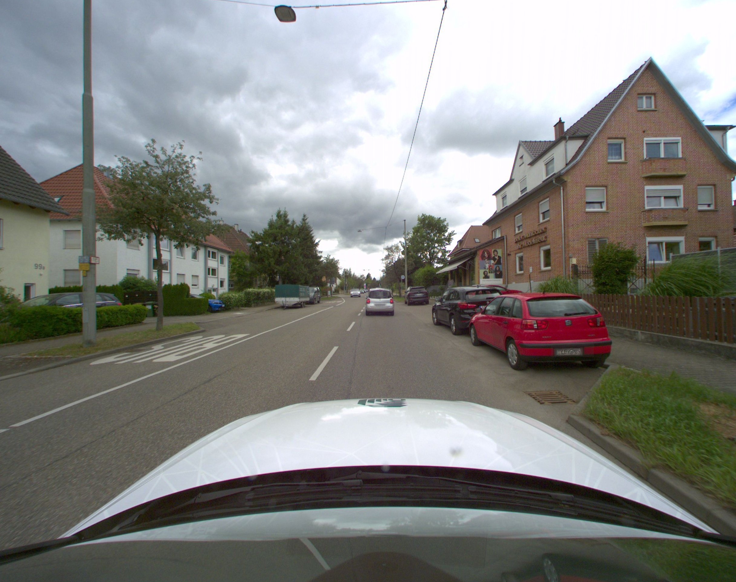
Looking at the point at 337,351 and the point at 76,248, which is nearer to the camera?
the point at 337,351

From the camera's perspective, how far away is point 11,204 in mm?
13471

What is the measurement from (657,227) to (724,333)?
16.2 metres

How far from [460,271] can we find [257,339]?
31292 millimetres

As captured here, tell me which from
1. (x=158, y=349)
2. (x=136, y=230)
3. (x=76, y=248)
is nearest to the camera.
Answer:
(x=158, y=349)

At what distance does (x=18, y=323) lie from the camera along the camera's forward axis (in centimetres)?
965

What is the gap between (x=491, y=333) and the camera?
6.57 m

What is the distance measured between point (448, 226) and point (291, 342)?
43.4 meters

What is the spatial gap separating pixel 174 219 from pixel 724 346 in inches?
607

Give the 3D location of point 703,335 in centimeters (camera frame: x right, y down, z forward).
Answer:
(671, 88, 565)

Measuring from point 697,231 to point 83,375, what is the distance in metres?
27.7

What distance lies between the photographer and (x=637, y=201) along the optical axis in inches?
662

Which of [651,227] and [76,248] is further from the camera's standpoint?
[76,248]

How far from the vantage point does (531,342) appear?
16.4 feet

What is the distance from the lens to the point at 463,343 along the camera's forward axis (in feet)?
25.9

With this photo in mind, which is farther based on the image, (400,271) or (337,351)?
(400,271)

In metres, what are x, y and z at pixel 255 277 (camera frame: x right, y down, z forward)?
(-15.83, -1.95, 41.94)

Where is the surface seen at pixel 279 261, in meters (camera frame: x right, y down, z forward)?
(-13.23, -4.29, 44.27)

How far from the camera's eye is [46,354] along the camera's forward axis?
7499mm

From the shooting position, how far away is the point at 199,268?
1236 inches

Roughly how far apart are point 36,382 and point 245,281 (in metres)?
39.2

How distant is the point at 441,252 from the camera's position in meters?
45.2

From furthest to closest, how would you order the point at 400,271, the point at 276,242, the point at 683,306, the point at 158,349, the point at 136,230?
the point at 400,271 > the point at 276,242 > the point at 136,230 > the point at 158,349 > the point at 683,306
